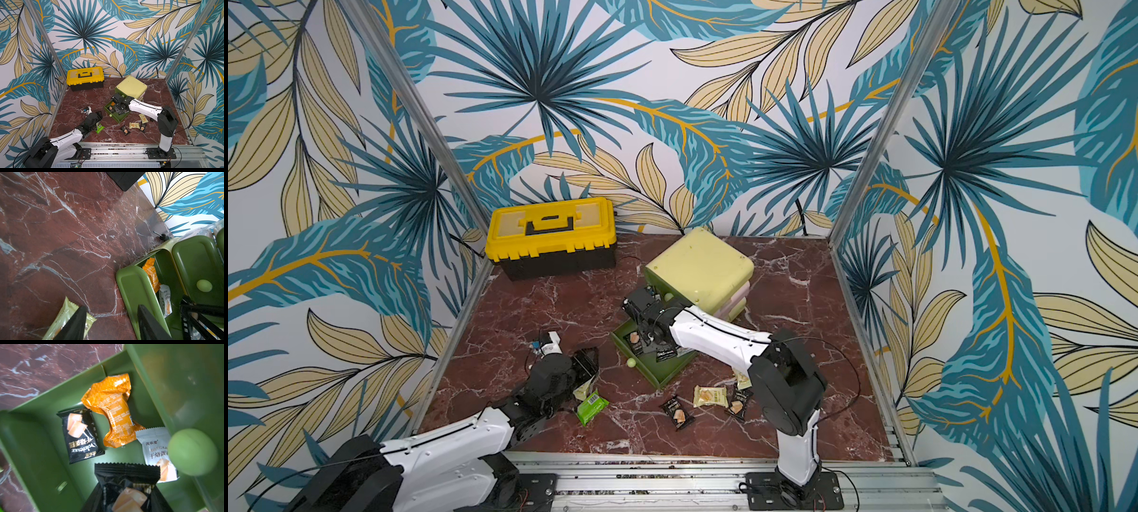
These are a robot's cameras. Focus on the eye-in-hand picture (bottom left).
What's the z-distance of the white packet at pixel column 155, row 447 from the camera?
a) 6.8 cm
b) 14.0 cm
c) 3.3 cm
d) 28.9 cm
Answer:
b)
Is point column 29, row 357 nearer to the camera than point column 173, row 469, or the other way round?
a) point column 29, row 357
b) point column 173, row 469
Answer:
b)
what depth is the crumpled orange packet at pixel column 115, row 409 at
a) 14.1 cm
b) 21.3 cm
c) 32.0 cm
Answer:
a)
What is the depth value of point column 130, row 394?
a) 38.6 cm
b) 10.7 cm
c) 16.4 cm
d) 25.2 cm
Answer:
c)
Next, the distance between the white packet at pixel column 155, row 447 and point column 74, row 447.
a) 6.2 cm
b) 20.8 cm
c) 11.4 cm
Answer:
c)
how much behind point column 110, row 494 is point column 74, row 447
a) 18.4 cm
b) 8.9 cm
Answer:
b)
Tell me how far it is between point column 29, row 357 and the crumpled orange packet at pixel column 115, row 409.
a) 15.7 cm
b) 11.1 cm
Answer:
a)
